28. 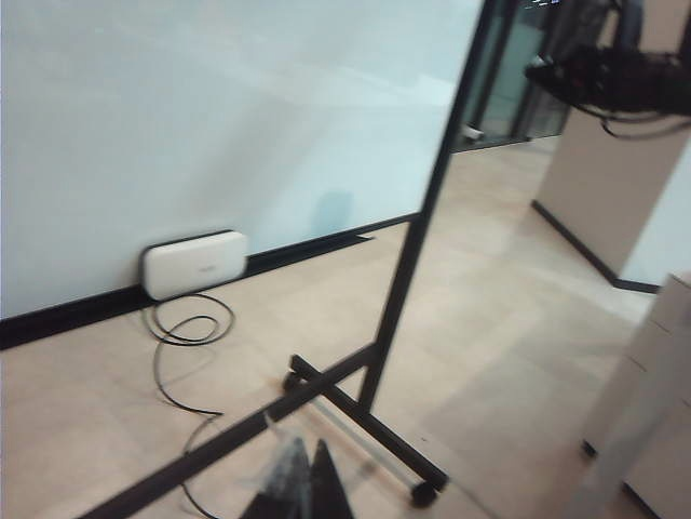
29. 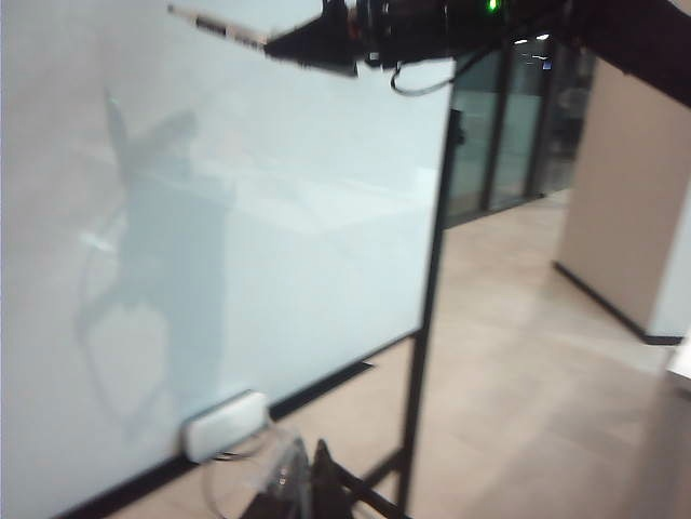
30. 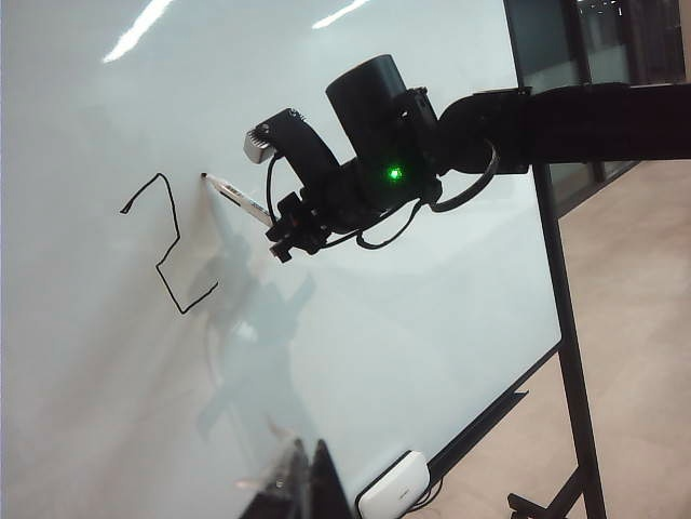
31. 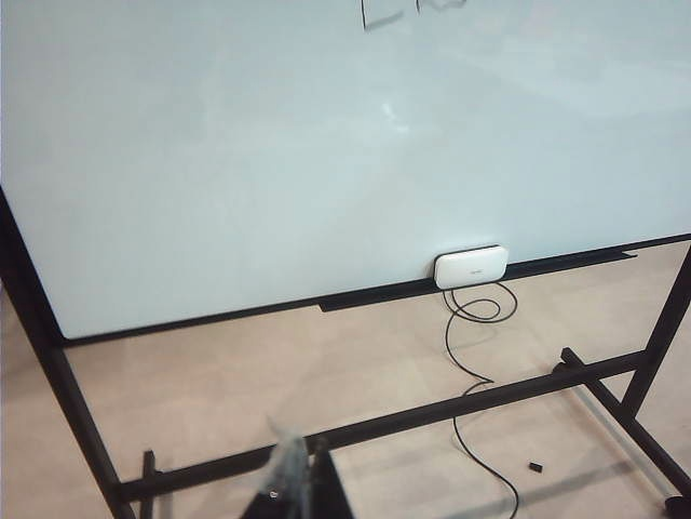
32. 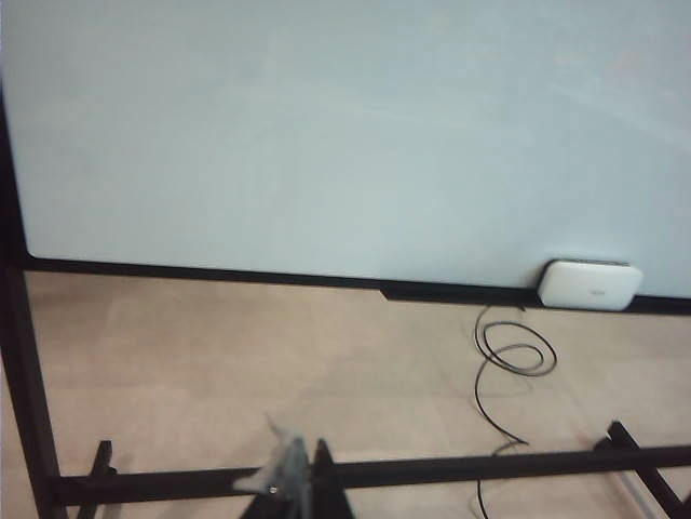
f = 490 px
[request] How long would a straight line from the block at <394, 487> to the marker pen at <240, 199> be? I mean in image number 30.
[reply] My estimate is 46.9 centimetres.
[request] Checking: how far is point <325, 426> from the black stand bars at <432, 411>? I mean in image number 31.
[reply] Roughly 46.5 centimetres.
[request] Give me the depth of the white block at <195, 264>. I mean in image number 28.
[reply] Maybe 55.8 centimetres.
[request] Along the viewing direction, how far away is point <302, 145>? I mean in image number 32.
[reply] 48.3 centimetres from the camera.
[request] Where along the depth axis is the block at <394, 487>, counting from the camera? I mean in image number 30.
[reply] Its depth is about 71.3 centimetres.
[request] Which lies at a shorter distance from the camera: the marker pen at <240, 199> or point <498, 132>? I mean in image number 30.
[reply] Point <498, 132> is nearer.
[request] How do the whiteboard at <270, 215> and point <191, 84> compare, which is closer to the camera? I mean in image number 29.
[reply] It's point <191, 84>.
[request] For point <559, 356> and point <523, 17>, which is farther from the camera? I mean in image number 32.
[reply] Point <559, 356>, I'd say.
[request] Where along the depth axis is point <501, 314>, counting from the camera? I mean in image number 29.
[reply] The depth is 279.8 centimetres.
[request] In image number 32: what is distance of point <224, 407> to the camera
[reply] I'd estimate 123.4 centimetres.
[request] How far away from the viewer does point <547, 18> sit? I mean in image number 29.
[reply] It's roughly 36.4 centimetres from the lens.
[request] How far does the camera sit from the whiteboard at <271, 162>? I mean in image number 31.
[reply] I'd estimate 66.1 centimetres.
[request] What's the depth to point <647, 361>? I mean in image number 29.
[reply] About 240.9 centimetres from the camera.
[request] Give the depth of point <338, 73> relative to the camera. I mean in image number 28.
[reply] Approximately 63.6 centimetres.
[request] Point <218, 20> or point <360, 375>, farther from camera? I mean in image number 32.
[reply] Point <360, 375>, it's more distant.
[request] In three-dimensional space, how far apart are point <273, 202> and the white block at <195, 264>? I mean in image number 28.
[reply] Close to 14.4 centimetres.
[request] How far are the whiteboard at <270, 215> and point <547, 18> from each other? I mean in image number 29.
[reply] Straight line: 43.3 centimetres.
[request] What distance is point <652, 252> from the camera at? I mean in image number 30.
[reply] It's about 294.9 centimetres away.
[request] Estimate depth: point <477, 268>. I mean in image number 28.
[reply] It's roughly 245.2 centimetres from the lens.
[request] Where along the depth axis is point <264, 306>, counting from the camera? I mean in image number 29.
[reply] 72.8 centimetres.
